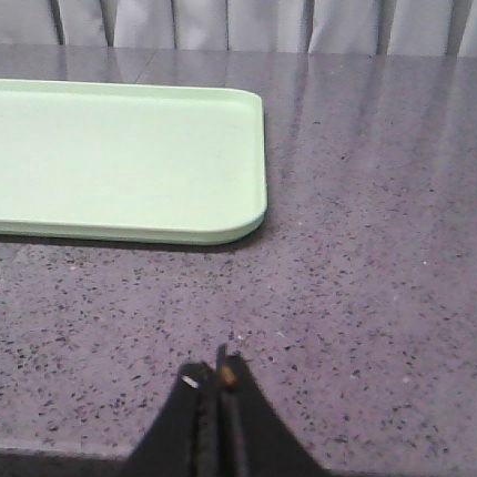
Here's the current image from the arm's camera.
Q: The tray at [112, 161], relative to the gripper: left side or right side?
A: Left
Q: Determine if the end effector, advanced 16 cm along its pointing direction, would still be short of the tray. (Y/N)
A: Y
